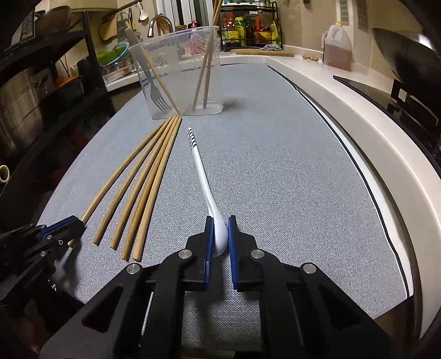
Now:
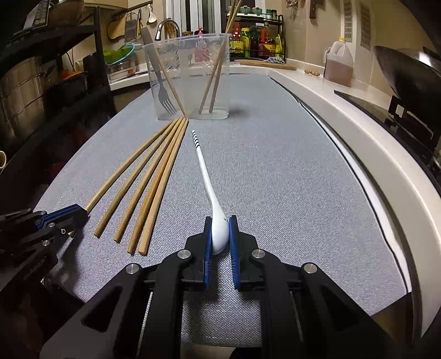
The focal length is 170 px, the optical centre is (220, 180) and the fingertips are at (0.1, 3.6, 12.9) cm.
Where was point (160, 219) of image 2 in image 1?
[153, 224]
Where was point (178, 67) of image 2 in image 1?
[167, 64]
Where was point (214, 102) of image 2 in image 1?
[207, 96]
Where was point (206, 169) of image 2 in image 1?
[202, 169]
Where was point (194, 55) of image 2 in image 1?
[187, 48]
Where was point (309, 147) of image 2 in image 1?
[307, 139]
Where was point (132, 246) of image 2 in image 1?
[126, 254]
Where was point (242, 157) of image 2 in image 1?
[235, 154]
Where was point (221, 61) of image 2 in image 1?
[210, 54]
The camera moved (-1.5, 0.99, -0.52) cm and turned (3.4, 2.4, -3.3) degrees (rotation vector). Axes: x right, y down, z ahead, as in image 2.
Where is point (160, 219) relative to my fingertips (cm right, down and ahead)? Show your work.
Match in image 1: (153, 224)
Lens distortion: too large to triangulate
Depth ≈ 13.9 cm
Right of the camera ≈ -5.2 cm
Down from the camera ≈ 3.3 cm
From the fingertips = (right, down, depth) − fingertips = (-5.2, 3.3, 13.9) − (0.1, 3.6, 12.9) = (-5.3, -0.3, 1.0) cm
Between the fingers? no
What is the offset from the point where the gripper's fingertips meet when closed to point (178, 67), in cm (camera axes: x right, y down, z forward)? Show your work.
Match in image 1: (167, 64)
Lens distortion: too large to triangulate
Depth ≈ 23.0 cm
Right of the camera ≈ -6.9 cm
Down from the camera ≈ -18.8 cm
From the fingertips = (right, down, depth) − fingertips = (-6.9, -18.8, 23.0) − (0.1, 3.6, 12.9) = (-7.0, -22.4, 10.1) cm
Between the fingers? no
